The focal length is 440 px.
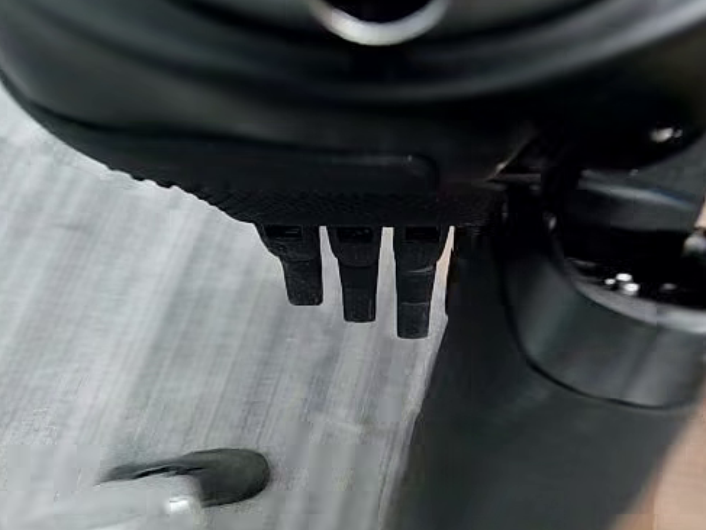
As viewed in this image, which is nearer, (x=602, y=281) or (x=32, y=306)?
(x=602, y=281)

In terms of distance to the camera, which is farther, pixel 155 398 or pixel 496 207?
pixel 155 398

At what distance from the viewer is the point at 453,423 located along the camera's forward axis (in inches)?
2.85

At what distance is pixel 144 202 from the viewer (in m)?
0.567

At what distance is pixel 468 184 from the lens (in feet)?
0.218

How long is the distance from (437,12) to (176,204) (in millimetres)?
580

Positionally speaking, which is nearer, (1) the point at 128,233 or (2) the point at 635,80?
(2) the point at 635,80

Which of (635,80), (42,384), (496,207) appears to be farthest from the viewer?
(42,384)

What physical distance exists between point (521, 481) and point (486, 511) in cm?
1.1

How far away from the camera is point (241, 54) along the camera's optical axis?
0.050 m

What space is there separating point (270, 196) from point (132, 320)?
51.7 centimetres

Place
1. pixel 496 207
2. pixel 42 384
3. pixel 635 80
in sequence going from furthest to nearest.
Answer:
pixel 42 384
pixel 496 207
pixel 635 80

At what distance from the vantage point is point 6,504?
45.4cm

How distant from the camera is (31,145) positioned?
0.547 m

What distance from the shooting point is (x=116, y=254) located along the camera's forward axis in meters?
0.545

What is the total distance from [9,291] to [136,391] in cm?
16.6

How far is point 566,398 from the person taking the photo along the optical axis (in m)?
0.057

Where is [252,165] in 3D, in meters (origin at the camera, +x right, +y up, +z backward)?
(-0.013, 0.013, -0.062)

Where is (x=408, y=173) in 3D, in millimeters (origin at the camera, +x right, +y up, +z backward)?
(7, 12, -59)

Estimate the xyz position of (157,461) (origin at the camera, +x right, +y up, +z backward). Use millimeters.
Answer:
(-217, -220, -500)

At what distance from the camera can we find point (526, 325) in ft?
0.189

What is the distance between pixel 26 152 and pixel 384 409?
1.710 feet

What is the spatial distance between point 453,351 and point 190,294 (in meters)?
0.526
